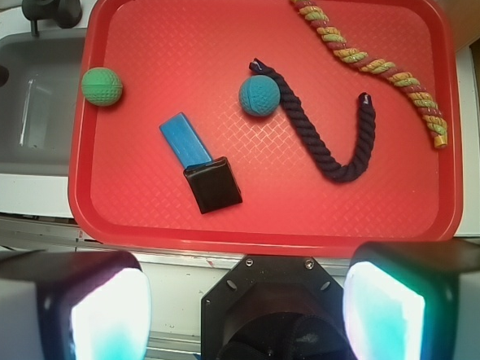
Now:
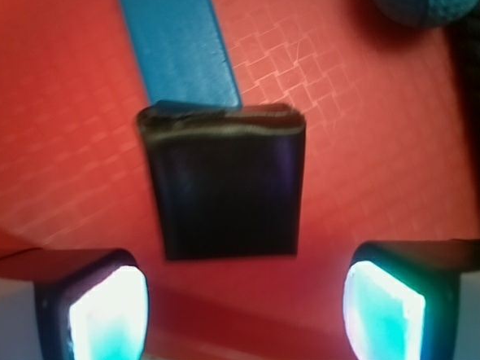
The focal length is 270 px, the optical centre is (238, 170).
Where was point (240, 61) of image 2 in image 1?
[209, 144]
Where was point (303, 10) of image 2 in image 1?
[226, 120]
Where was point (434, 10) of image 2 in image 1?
[258, 111]
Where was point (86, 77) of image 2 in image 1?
[159, 164]
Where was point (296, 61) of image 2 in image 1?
[228, 138]
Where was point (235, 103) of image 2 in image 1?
[210, 160]
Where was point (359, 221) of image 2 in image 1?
[267, 187]
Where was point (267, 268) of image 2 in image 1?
[238, 213]
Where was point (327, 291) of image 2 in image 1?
[264, 217]
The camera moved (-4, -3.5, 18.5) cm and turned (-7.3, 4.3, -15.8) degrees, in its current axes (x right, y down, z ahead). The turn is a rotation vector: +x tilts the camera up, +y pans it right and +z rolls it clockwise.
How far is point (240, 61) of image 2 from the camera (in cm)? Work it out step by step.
Same point in image 1: (209, 144)
Lens distortion: small
Without the rotation = (209, 144) rotated by (7.3, -4.3, 15.8) degrees = (201, 99)
Disparity in x = 201 − 240 = -39 px
Pixels from centre = 201 − 238 = -37 px
Depth = (focal length × move right − pixels from centre × move ahead) / disparity = (270 × (-4) − (-37) × 18.5) / (-39) = (-1080 − (-684.5)) / (-39) = -395.5 / (-39) = 10.1 cm
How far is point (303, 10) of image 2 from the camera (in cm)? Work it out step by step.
Same point in image 1: (226, 120)
Lens distortion: too large to triangulate
Depth by eye ≈ 10.4 cm
